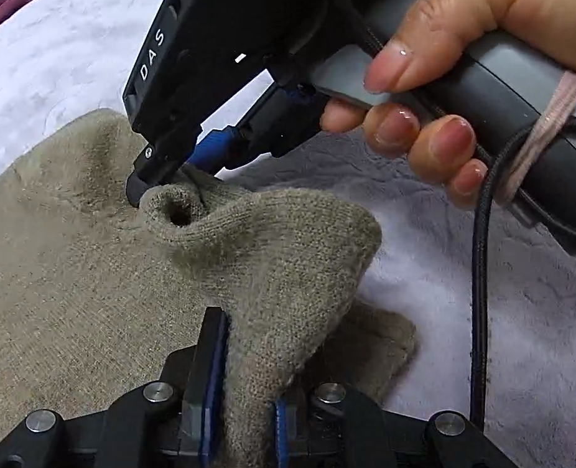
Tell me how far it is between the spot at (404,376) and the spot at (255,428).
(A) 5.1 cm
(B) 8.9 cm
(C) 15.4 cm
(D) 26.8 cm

B

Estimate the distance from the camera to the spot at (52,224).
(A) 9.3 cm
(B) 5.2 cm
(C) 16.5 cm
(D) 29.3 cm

C

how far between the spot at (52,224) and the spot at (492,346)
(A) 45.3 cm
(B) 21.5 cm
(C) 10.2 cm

B

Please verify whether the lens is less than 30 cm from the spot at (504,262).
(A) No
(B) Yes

B

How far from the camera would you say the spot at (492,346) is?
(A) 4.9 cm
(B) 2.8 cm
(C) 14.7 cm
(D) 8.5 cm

C

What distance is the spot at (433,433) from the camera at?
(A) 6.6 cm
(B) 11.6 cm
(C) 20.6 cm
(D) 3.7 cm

A

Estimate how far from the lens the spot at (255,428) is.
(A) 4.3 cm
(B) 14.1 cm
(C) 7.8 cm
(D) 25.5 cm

C

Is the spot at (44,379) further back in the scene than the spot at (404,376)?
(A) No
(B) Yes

A

